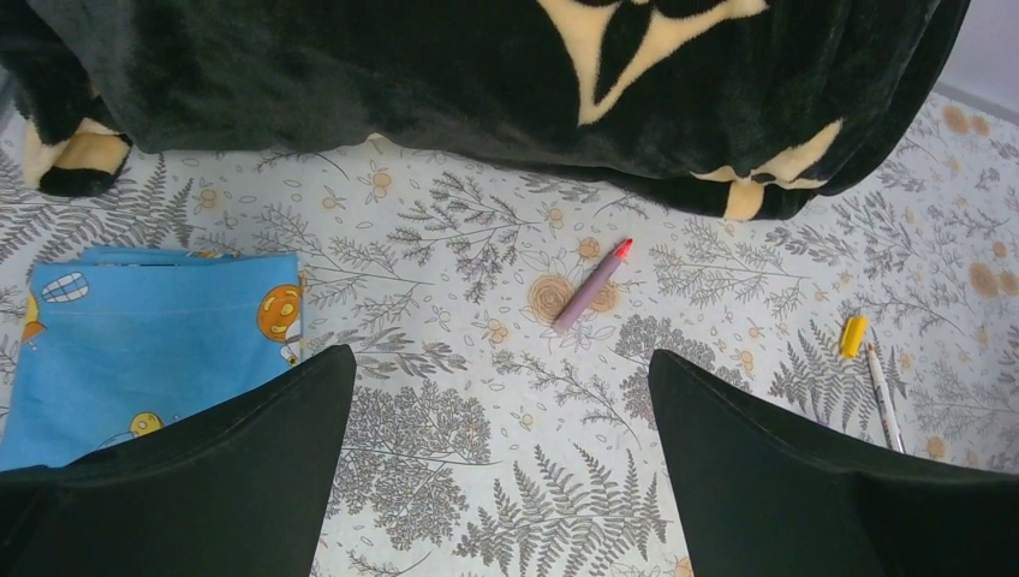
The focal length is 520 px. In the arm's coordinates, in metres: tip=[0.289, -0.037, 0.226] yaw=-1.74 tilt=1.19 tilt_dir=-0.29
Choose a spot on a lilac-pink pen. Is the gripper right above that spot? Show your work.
Lilac-pink pen: at (600, 277)
Spot straight below the gripper: (419, 413)
Error right in the picture ≈ 0.134 m
Error up in the picture ≈ 0.107 m
Picture right, in the arm's axes = (cos(yaw), sin(yaw)) = (cos(-1.74), sin(-1.74)) = (-0.168, -0.986)
Picture up, in the arm's axes = (-sin(yaw), cos(yaw)) = (0.986, -0.168)
Move = error right × picture right + error up × picture up = 0.134 × (-0.168, -0.986) + 0.107 × (0.986, -0.168) = (0.083, -0.150) m
New position = tip + move = (0.289, -0.037) + (0.083, -0.150) = (0.372, -0.187) m
Distance to move = √(0.083² + (-0.150)²) = 0.171 m
Lined up (within 0.02 m)? 0.171 ≥ 0.02, so no
